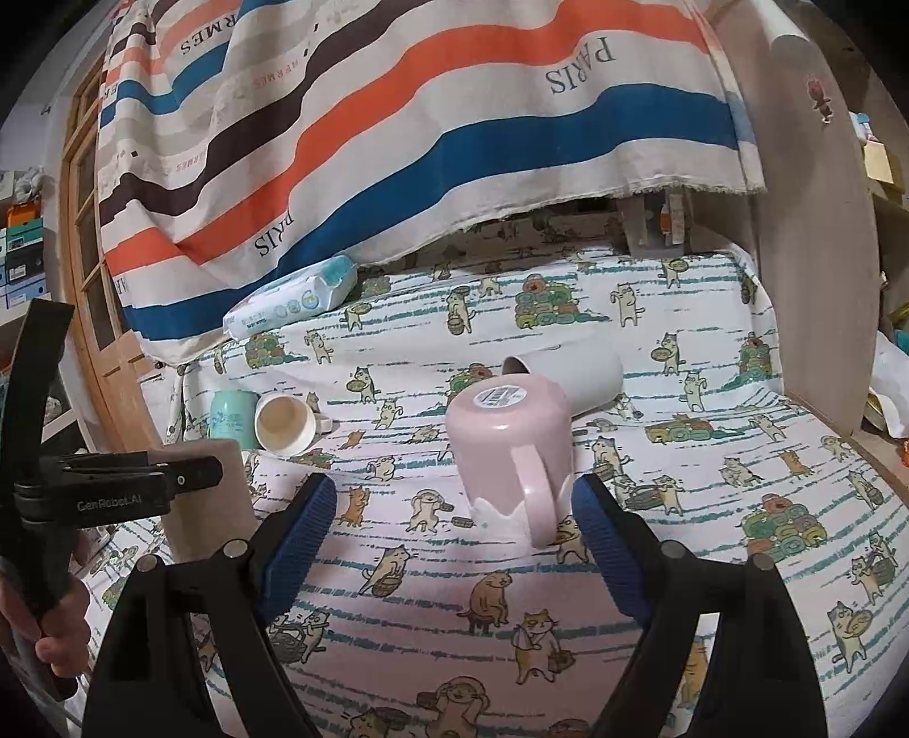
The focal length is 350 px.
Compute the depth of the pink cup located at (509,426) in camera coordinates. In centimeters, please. 19.9 cm or so.
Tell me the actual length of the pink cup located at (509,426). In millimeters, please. close to 110 mm
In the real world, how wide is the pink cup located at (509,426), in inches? The pink cup located at (509,426): about 3.0 in.
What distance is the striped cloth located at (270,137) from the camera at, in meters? Depth: 0.397 m.
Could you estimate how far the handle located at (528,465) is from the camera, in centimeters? I'd estimate 18.4 cm.
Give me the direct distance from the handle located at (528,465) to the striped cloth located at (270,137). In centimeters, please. Estimated: 59.5 cm.
